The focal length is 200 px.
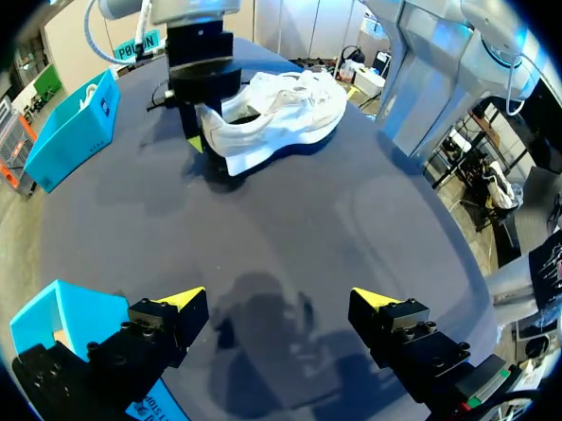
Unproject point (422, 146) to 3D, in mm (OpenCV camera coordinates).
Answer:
(581, -269, 642)

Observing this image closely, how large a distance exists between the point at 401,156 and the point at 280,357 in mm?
474

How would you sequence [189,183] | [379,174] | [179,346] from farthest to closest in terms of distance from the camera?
[379,174] > [189,183] > [179,346]

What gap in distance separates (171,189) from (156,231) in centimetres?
8.0

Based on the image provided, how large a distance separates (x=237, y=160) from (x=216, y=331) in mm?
251

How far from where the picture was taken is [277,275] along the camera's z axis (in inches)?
10.48

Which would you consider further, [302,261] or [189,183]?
[189,183]

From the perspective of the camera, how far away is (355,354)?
0.713 feet

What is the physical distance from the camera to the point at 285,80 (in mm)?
299

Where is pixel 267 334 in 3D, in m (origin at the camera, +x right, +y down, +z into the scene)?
(-0.018, 0.163, 0.227)

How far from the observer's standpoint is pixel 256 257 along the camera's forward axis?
0.275 meters

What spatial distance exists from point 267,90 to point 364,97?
7.344 ft

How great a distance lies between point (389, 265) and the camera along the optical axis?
284 mm

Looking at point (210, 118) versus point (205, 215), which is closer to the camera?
point (210, 118)

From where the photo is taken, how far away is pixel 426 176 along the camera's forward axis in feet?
4.676

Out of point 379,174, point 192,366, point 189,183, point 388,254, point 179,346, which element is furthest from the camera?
point 379,174

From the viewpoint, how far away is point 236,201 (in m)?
0.314

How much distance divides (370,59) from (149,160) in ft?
9.475

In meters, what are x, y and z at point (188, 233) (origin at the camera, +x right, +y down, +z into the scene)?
(-0.141, 0.034, 0.282)

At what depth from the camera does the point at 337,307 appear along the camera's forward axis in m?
0.250

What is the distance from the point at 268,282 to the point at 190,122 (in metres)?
0.245

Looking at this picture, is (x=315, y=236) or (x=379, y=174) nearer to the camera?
(x=315, y=236)

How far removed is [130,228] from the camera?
27.4cm
